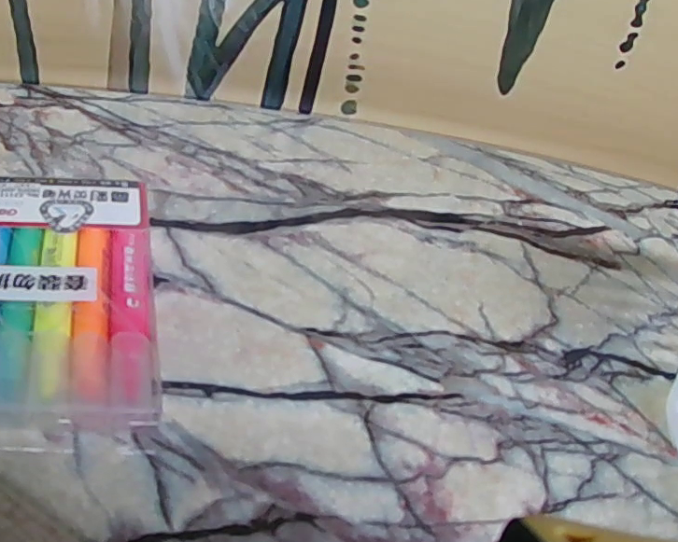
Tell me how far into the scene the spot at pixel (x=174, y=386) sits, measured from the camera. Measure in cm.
23.1 cm
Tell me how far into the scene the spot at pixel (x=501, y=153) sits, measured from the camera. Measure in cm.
45.8 cm
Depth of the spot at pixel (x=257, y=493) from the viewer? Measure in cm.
20.8 cm
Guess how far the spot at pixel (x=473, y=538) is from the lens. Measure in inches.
8.5 in
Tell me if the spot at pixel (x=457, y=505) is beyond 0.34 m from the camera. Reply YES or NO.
NO
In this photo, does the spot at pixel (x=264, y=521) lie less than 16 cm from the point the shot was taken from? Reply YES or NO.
NO
